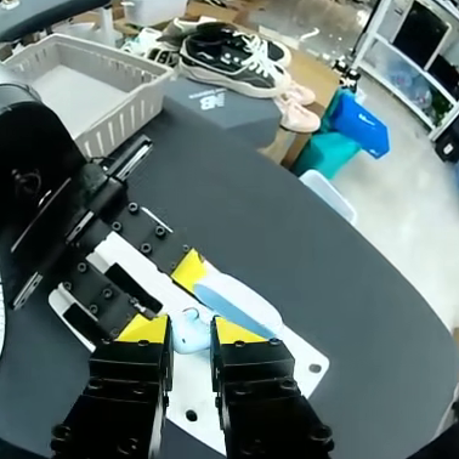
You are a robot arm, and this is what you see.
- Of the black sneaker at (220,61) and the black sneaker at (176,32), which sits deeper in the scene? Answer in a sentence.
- The black sneaker at (176,32), it's more distant.
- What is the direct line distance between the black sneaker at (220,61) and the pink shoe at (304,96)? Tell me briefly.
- Roughly 39.2 cm.
